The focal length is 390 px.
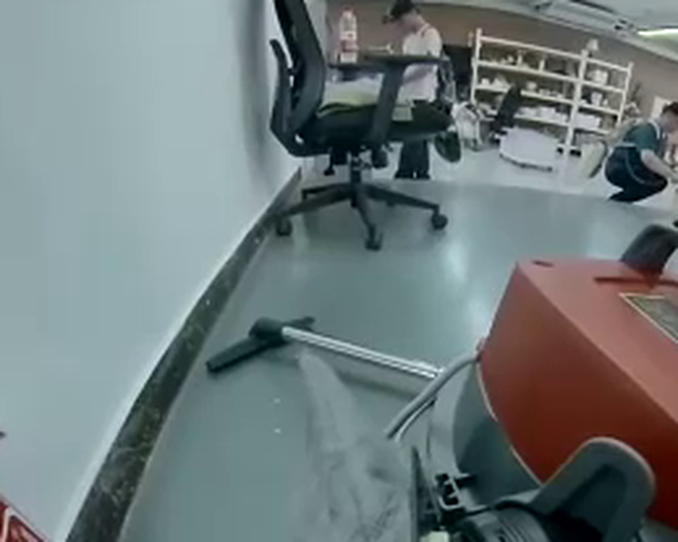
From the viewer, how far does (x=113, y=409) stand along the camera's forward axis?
56.0 centimetres

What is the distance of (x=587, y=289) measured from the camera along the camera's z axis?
6.53 inches

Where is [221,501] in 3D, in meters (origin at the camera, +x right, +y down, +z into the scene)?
(-0.191, 0.329, 0.521)

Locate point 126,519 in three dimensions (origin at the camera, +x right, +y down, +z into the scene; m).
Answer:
(-0.341, 0.344, 0.494)

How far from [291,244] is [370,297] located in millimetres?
504

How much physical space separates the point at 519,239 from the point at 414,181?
1005 mm

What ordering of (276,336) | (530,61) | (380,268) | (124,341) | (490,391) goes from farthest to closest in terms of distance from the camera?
(530,61) → (380,268) → (276,336) → (124,341) → (490,391)

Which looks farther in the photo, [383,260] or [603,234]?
[603,234]

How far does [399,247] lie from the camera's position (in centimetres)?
146.5

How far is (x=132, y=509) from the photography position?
51.2 cm

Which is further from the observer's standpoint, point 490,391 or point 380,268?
point 380,268

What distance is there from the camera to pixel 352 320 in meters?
1.003

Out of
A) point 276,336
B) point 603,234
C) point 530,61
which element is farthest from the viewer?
point 530,61

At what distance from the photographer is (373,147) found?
62.20 inches

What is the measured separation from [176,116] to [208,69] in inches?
9.65

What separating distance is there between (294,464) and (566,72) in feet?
21.782

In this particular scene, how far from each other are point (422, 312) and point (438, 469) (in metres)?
0.841

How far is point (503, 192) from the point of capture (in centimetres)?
237.4

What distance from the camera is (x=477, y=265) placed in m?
1.320

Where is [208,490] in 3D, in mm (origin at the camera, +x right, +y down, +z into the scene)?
(-216, 321, 539)

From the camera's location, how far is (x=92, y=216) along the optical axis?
0.573 meters

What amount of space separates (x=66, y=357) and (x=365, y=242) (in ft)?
3.773

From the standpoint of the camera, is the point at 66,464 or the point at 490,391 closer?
the point at 490,391
